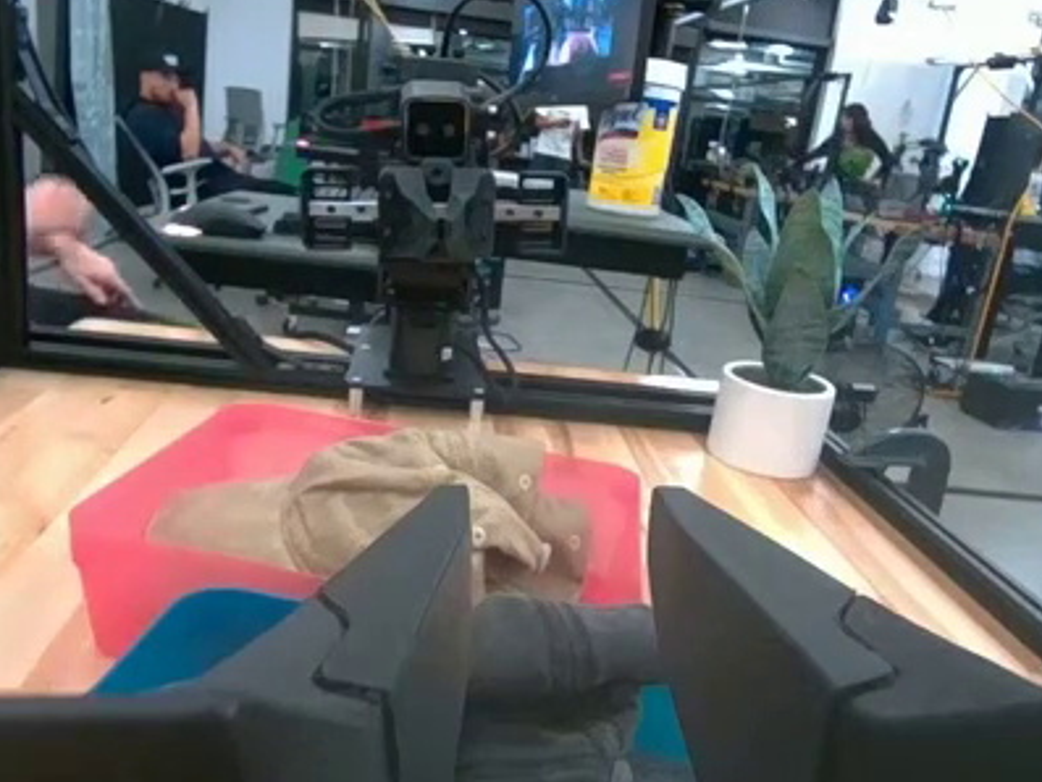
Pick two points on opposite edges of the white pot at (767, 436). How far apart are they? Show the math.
Actual span ≈ 9.1 cm
Opposite edges: (714, 408), (824, 433)
Span in the image = sqrt((824 - 714)^2 + (433 - 408)^2) = 113 px
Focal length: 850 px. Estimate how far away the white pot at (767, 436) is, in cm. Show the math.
Distance = focal length * actual span / span in the image = 850 * 9.1 / 113 = 68.5 cm
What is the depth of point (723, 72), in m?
5.012
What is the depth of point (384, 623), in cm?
6.7
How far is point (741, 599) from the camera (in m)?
0.078
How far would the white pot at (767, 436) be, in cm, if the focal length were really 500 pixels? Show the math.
Distance = focal length * actual span / span in the image = 500 * 9.1 / 113 = 40.3 cm
